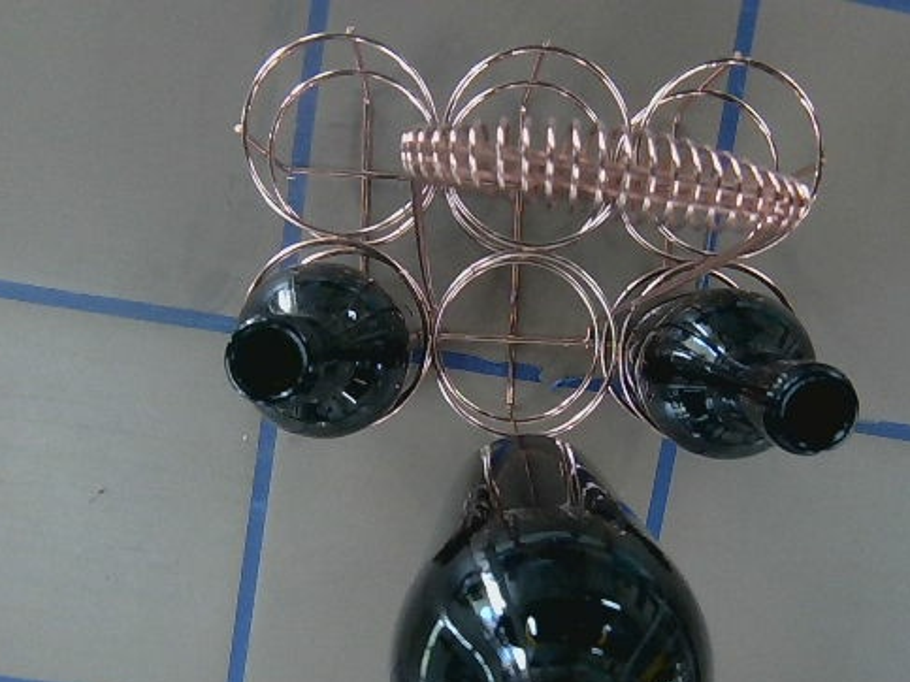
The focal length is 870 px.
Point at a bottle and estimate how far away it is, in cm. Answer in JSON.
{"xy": [317, 357], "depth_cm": 26.3}
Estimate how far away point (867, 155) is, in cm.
50.4
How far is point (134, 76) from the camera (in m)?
0.483
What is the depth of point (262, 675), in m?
0.539
